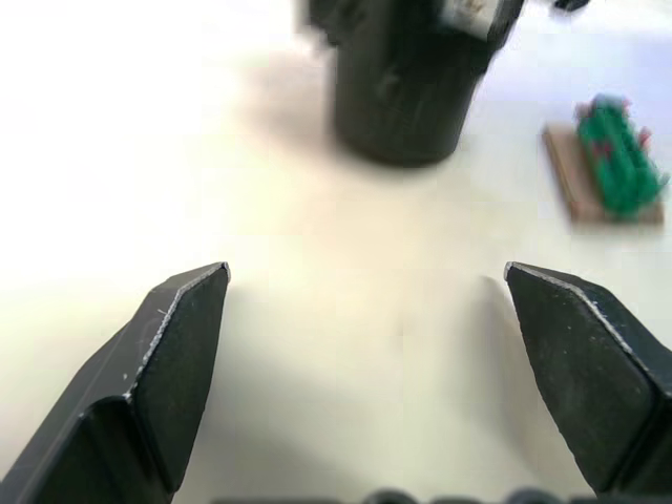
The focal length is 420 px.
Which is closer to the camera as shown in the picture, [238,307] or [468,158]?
[238,307]

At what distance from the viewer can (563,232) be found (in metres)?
0.12

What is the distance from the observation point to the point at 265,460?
0.08 metres

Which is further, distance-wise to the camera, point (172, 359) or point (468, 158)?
point (468, 158)

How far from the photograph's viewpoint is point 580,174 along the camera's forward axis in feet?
0.44

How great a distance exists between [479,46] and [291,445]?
104 millimetres

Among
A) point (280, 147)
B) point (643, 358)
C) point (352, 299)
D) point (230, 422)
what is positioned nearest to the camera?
point (643, 358)

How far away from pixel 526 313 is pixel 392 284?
32mm

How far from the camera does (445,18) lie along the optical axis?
0.10 meters

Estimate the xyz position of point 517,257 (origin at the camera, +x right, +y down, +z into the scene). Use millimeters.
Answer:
(50, 2, 114)

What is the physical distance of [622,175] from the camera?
0.392ft

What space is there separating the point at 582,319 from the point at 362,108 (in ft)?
0.28

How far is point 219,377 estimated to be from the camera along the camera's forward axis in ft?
0.28

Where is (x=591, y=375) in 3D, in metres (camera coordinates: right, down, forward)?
(0.042, 0.021, 0.068)

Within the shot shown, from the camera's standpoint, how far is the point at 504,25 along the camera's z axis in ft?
0.34

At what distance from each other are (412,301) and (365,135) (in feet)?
0.19

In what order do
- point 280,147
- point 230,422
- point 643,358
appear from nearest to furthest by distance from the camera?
point 643,358 < point 230,422 < point 280,147

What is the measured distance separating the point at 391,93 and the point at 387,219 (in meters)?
0.04

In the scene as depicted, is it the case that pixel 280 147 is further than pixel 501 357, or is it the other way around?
pixel 280 147

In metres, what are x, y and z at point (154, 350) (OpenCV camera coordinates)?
(-0.028, 0.016, 0.063)

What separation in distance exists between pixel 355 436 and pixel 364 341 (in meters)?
0.02

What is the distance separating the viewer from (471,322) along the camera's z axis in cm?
10.1

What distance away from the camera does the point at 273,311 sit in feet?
0.33
